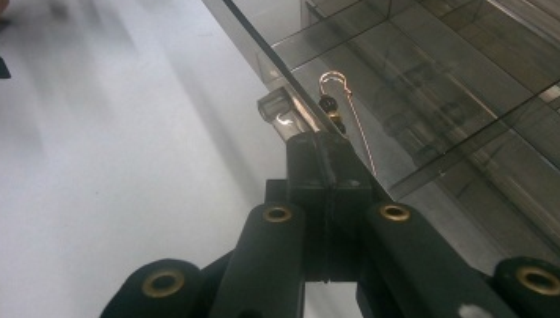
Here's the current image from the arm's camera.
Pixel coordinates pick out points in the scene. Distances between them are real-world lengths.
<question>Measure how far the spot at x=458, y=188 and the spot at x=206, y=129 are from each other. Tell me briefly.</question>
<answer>Best guess: 6.0 inches.</answer>
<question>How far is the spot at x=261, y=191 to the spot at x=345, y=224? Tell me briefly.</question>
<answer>4.6 inches or so.</answer>
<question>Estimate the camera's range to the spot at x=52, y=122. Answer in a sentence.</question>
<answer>The spot at x=52, y=122 sits about 9.4 inches away.</answer>
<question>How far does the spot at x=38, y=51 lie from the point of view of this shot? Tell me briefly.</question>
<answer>Depth: 11.0 inches.</answer>
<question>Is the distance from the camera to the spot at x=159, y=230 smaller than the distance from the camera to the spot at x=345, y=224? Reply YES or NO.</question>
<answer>NO</answer>
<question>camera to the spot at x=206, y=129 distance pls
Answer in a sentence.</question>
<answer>It's roughly 8.7 inches from the lens.</answer>
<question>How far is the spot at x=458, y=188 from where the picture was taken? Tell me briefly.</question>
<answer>Roughly 7.2 inches from the viewpoint.</answer>
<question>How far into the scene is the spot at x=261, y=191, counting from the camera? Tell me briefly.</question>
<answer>About 7.7 inches.</answer>
